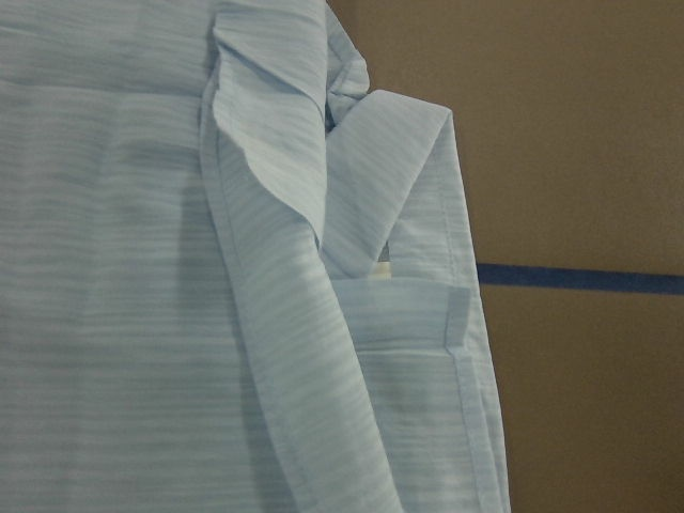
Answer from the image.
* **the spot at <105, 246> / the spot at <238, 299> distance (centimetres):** 5.5
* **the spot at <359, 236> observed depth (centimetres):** 21.4
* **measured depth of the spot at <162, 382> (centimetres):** 18.0
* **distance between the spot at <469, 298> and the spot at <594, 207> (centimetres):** 8.9
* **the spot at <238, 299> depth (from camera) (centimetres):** 19.2
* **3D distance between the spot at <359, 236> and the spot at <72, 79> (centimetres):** 14.1
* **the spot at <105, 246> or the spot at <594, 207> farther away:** spot at <594, 207>
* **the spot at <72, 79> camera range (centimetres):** 21.2
